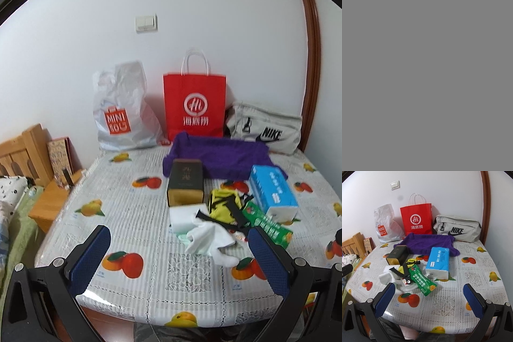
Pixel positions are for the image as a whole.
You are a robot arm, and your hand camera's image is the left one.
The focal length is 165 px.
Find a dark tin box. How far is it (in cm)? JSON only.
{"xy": [185, 182], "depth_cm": 36.0}
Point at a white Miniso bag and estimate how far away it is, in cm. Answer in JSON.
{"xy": [120, 114], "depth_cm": 48.8}
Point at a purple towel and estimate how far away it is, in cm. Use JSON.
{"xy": [220, 155], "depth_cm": 57.0}
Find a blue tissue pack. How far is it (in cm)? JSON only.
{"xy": [272, 191], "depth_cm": 33.9}
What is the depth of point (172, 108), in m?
0.57
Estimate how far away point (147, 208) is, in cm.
38.5
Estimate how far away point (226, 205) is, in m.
0.32
